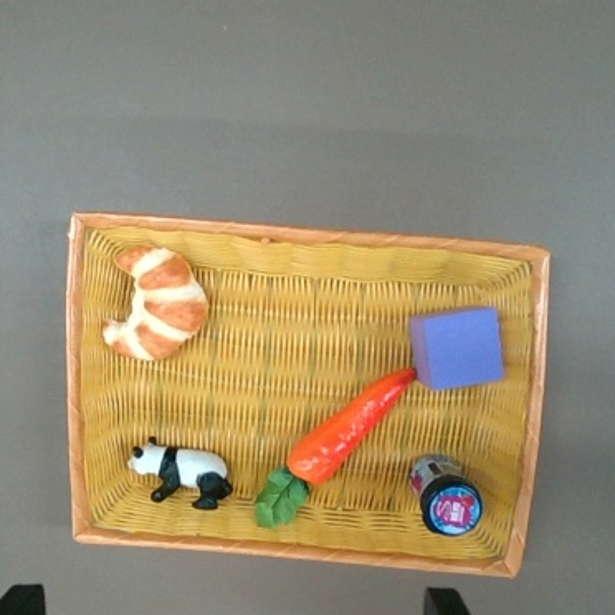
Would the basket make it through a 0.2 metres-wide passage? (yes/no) no
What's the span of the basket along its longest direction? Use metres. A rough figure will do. 0.39
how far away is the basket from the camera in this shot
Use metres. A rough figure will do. 0.59
